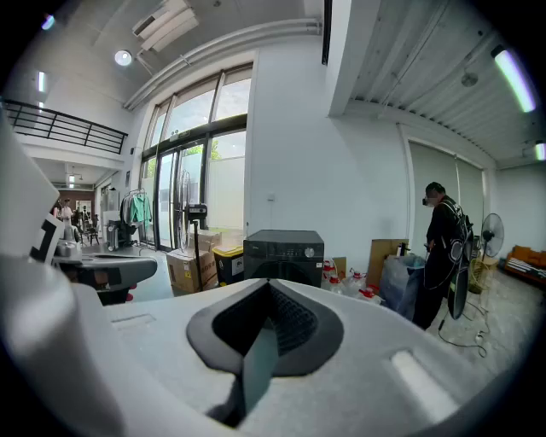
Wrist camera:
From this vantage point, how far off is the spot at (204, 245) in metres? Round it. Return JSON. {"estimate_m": 1.7}
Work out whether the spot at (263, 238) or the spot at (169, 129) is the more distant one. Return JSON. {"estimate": "spot at (169, 129)"}
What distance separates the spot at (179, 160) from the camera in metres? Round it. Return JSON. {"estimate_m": 2.4}
